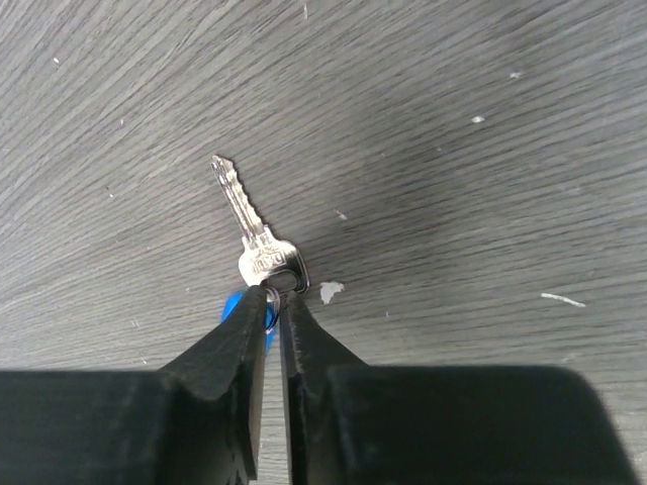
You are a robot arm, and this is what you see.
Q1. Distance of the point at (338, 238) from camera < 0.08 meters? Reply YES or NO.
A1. NO.

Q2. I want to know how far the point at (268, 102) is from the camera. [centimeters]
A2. 12.7

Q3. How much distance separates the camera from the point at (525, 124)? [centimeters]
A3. 10.5

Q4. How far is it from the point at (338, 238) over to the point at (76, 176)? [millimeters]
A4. 117

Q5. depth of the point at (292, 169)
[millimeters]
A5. 132

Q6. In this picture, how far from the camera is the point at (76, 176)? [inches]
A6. 6.8

